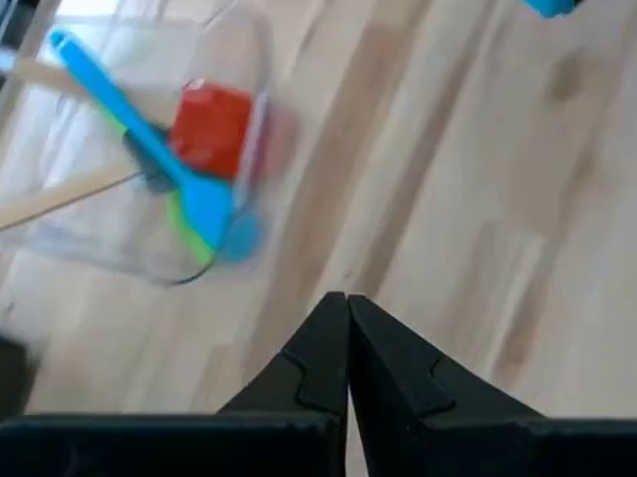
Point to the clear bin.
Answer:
[144, 148]

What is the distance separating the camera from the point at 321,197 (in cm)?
35.8

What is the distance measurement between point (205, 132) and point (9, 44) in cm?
26.0

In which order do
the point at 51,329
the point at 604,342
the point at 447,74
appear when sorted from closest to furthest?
the point at 604,342, the point at 447,74, the point at 51,329

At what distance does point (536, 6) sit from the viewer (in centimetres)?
22.8

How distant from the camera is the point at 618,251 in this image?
0.311 metres

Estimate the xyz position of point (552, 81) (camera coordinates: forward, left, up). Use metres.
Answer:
(0.334, -0.163, 0.110)

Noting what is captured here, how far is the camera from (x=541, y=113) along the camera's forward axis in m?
0.333

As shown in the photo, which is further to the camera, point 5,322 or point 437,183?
point 5,322

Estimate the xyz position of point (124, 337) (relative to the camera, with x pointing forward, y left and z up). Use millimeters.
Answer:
(377, 160, -81)

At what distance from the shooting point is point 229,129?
0.353m

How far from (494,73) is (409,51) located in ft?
0.209

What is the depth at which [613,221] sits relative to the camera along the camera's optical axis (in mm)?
315

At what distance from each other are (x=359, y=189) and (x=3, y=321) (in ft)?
1.094

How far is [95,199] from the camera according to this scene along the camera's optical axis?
40.1 centimetres

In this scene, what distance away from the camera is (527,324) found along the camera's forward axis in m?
0.317

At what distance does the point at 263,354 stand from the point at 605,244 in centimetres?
24.7

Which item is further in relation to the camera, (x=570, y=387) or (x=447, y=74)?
(x=447, y=74)
